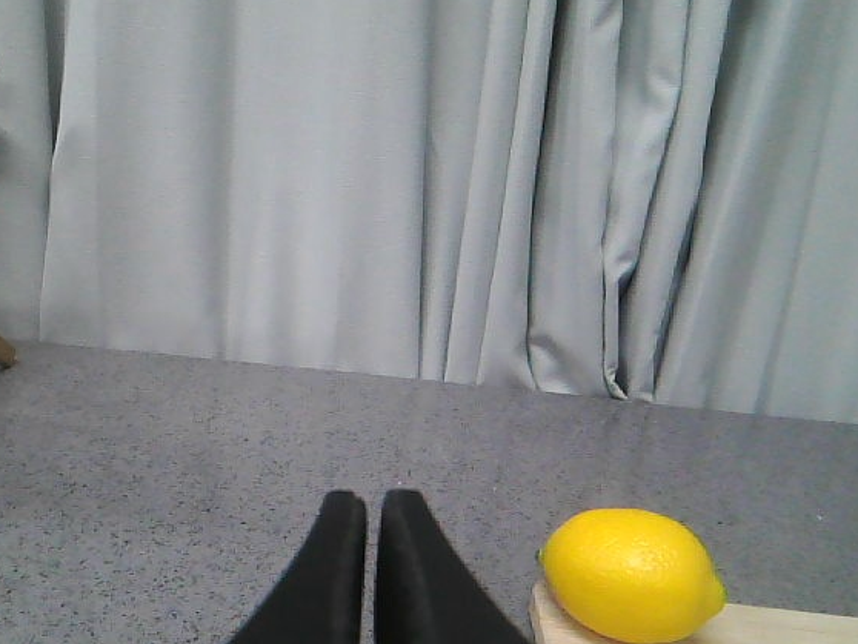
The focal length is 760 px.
Query: If a conveyor moved the lemon seen at (628, 572) sideways until it reached the gripper, would it carry the lemon seen at (628, 572) left or right in the camera image?
Result: left
Query: With pixel columns counted from the left edge, is the centre column minus the lemon seen at (628, 572)'s column positive or negative?
Result: negative
